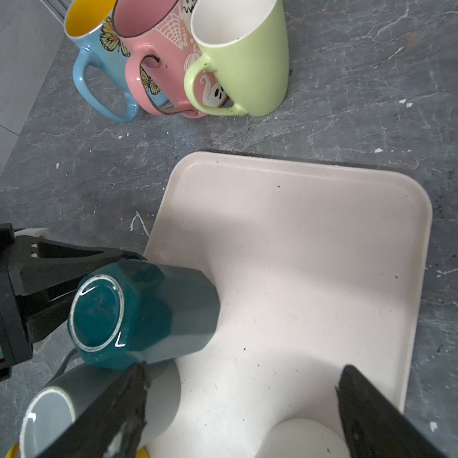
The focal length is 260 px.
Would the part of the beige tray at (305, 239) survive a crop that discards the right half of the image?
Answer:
no
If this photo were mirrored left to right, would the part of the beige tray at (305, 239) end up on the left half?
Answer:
yes
